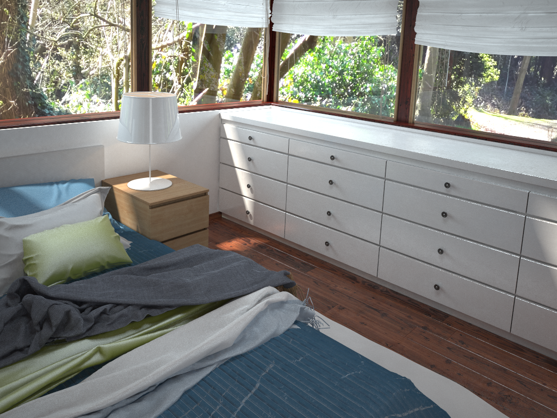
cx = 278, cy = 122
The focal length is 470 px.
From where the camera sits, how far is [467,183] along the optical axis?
8.14ft

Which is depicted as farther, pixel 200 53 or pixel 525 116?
pixel 200 53

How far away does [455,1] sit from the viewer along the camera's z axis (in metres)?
3.07

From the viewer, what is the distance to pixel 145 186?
2.99 meters

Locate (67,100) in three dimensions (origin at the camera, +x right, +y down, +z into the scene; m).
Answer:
(-1.37, -0.14, 3.07)

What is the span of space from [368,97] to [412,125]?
0.47 metres

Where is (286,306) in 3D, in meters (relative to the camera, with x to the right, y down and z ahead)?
(0.04, 0.78, 2.02)

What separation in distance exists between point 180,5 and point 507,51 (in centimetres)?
225

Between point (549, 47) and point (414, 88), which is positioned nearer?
point (549, 47)

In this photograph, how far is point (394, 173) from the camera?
2772 mm

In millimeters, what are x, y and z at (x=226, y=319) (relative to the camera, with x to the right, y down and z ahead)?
(-204, 771, 1864)

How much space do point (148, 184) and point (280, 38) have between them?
189cm

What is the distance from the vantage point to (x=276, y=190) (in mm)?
3463

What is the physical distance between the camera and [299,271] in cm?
308

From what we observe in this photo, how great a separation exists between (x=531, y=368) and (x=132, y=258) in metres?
2.02

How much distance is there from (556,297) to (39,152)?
9.48 ft

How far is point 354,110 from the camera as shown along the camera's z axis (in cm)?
379

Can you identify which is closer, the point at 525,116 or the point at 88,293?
the point at 88,293

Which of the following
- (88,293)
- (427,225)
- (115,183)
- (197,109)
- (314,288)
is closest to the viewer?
(88,293)

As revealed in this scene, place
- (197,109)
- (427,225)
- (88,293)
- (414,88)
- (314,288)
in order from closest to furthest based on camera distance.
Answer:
(88,293) < (427,225) < (314,288) < (414,88) < (197,109)

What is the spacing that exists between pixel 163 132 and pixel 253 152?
0.89m

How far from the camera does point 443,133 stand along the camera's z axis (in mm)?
3183

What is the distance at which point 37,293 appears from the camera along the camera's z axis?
5.86 feet
